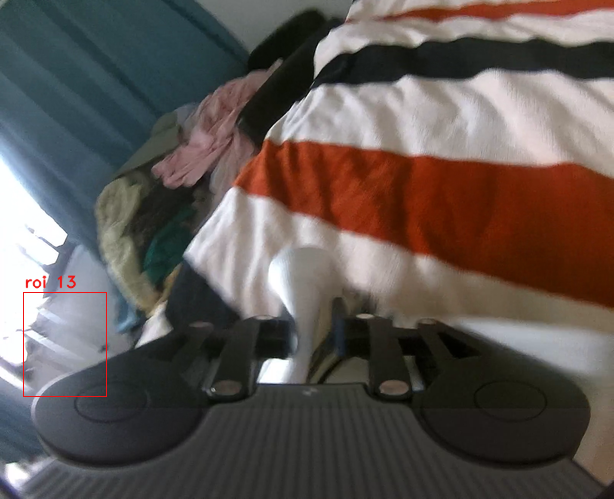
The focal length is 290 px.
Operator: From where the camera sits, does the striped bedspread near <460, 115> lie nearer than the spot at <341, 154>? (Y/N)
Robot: Y.
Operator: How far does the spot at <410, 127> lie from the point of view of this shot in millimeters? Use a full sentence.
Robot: By my estimate, the spot at <410, 127> is 226 mm from the camera.
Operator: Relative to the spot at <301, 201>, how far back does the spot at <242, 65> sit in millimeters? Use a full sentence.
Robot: The camera's distance to the spot at <242, 65> is greater than its distance to the spot at <301, 201> by 1164 mm.
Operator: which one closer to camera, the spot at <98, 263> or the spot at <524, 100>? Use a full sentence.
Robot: Depth-wise, of the spot at <98, 263> and the spot at <524, 100>, the nearer is the spot at <524, 100>.
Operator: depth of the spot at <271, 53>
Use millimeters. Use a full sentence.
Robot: Relative to the camera, the spot at <271, 53> sits at a depth of 1257 mm.
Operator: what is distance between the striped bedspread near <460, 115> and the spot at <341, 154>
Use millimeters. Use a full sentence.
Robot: Between the striped bedspread near <460, 115> and the spot at <341, 154>, the distance is 116 mm.
